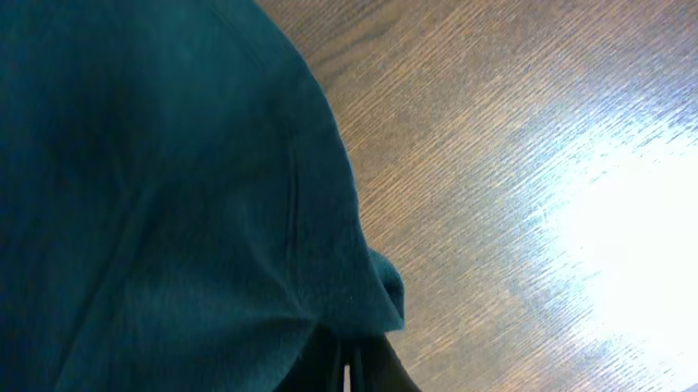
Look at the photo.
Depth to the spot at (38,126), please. It's 23.9cm away.
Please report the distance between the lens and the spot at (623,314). The camera is 22.3cm from the spot at (623,314).
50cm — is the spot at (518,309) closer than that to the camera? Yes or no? yes
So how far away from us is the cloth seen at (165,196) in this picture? About 24.1cm.
